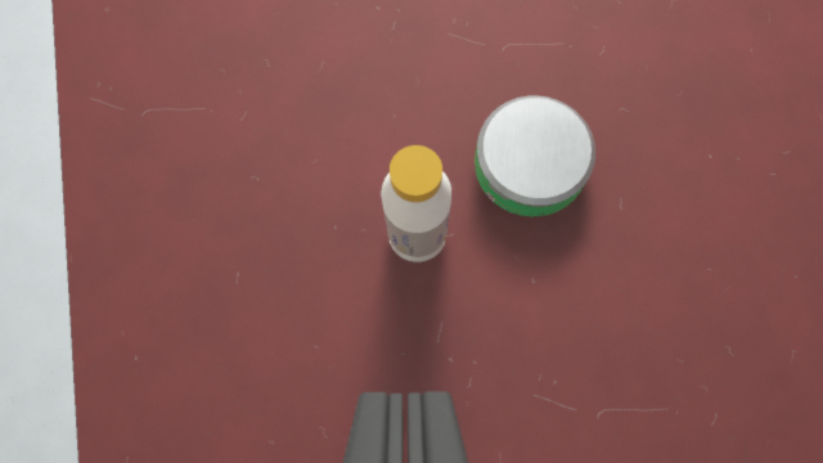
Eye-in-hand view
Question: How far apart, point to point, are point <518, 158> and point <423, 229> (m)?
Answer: 0.11

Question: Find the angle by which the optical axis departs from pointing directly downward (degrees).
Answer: 16

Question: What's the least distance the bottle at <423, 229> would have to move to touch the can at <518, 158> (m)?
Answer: 0.04

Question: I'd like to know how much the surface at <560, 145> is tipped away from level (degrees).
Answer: 0

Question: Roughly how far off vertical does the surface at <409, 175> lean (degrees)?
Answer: 90

